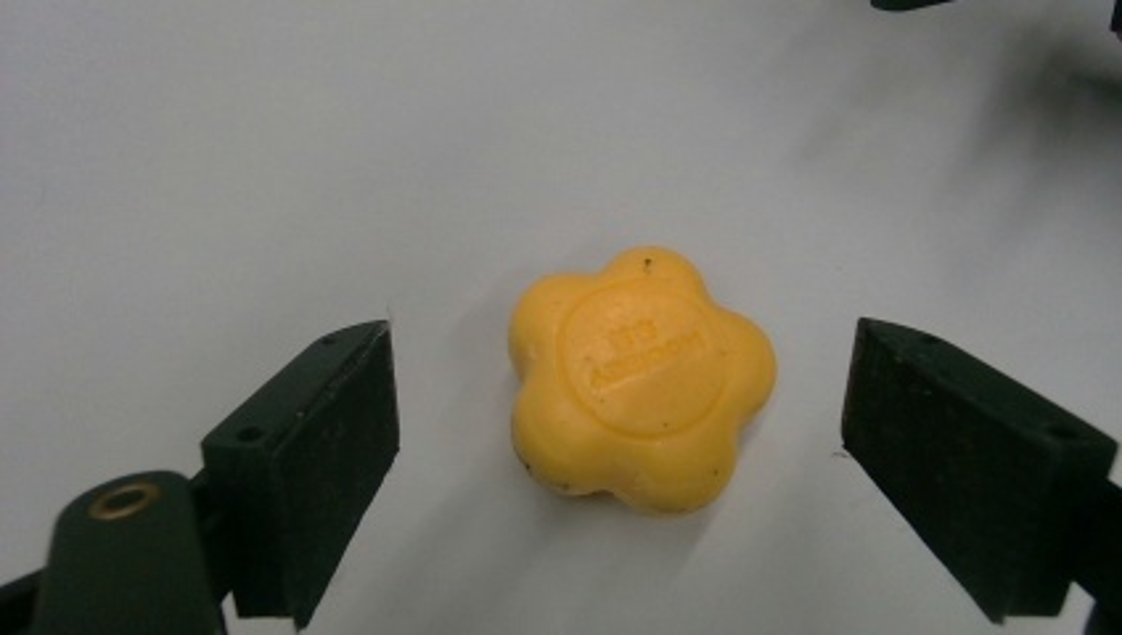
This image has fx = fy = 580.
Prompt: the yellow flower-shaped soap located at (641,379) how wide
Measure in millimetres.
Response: 59 millimeters

